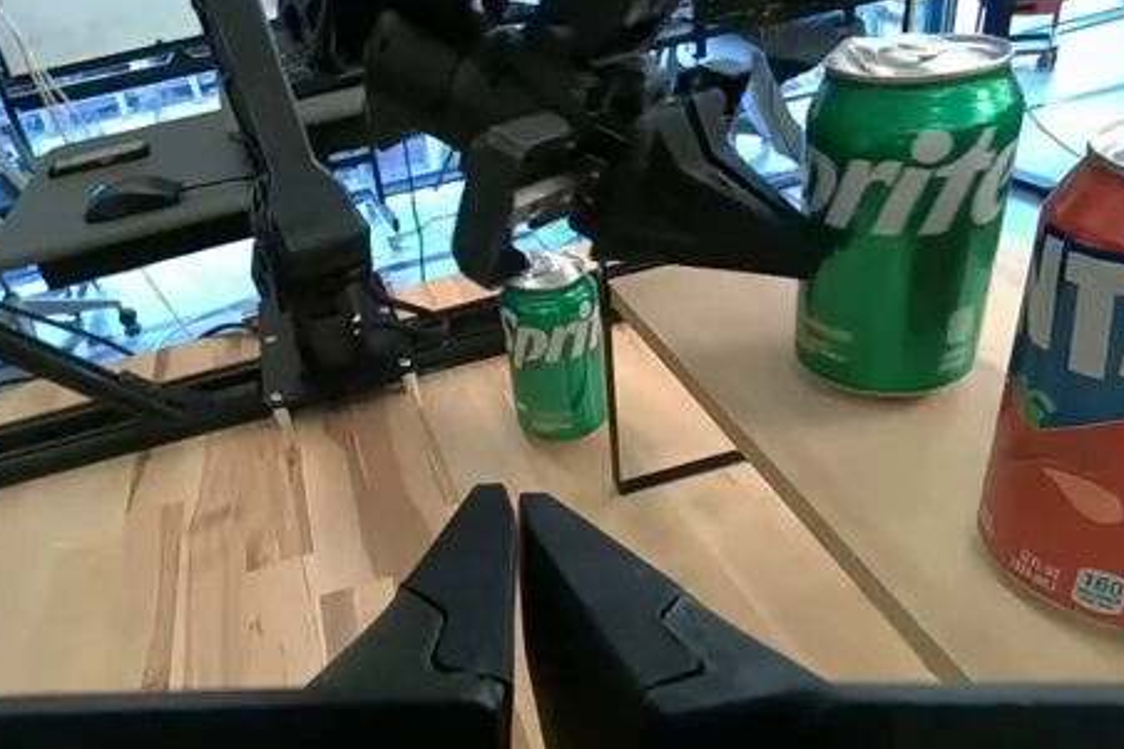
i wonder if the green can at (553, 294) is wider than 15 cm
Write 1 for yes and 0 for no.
0

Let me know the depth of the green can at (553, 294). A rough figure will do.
approximately 51 cm

